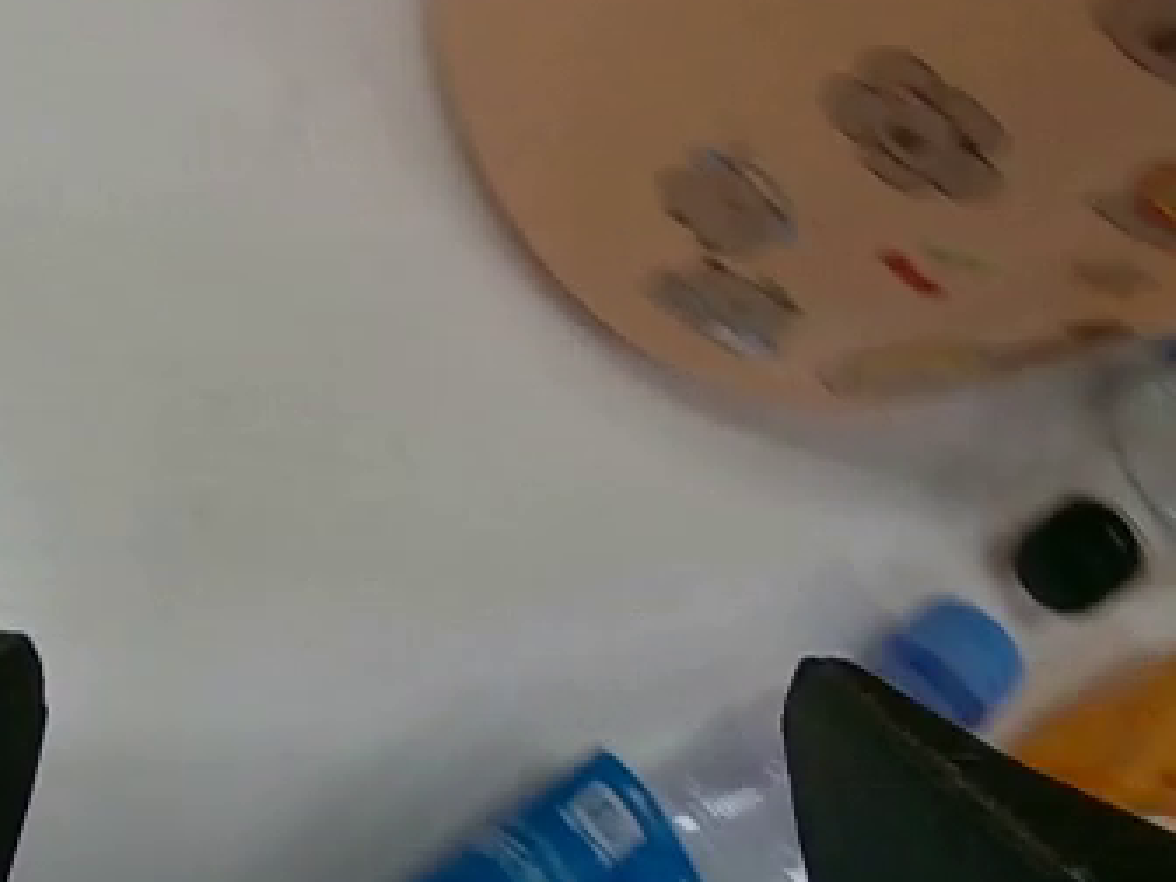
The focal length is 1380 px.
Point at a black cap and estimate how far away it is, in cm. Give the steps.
Location: (1079, 551)
Edges: (1036, 598), (1117, 516)
Span in the image = √((1117 − 1036)² + (598 − 516)²) = 115 px
Real span ≈ 3.0 cm
Distance from the camera = focal length × real span / span in the image = 1380 × 3.0 / 115 = 36.0 cm
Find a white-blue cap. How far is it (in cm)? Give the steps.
Location: (957, 663)
Edges: (906, 616), (995, 705)
Span in the image = √((995 − 906)² + (705 − 616)²) = 126 px
Real span ≈ 3.0 cm
Distance from the camera = focal length × real span / span in the image = 1380 × 3.0 / 126 = 32.9 cm
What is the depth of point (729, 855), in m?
0.342
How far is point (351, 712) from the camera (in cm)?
31.2
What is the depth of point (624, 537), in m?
0.347
